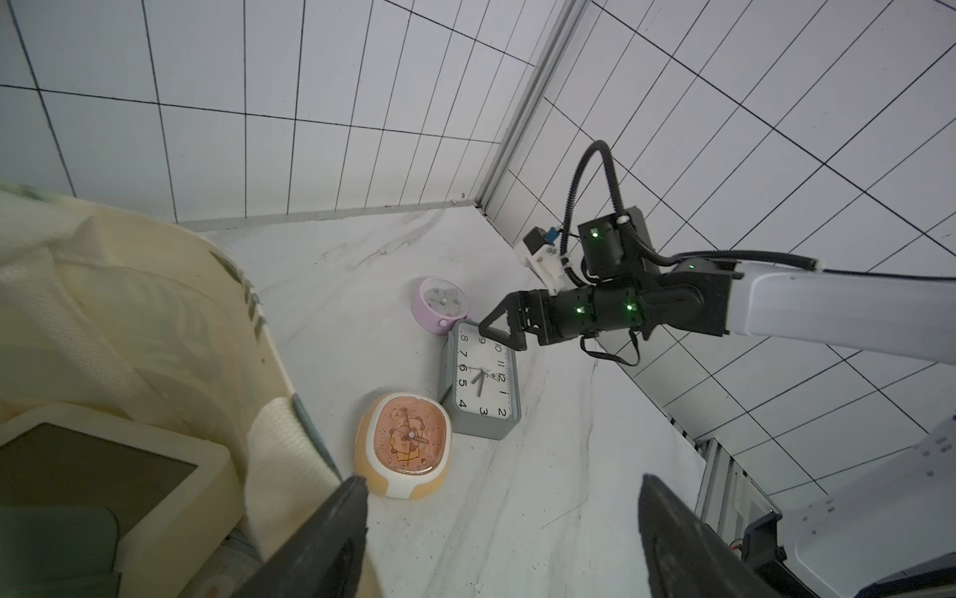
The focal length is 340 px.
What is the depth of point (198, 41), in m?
0.347
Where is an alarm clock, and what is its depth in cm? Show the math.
Pixel: (479, 370)
Opposite edges: (471, 321), (484, 436)
Apparent span = √((484 − 471)² + (436 − 321)²) = 116 px
Physical span ≈ 15.0 cm
Distance from the camera = focal length × physical span ÷ apparent span = 340 × 15.0 ÷ 116 = 44.0 cm
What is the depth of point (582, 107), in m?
0.678
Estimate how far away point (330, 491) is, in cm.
10.2
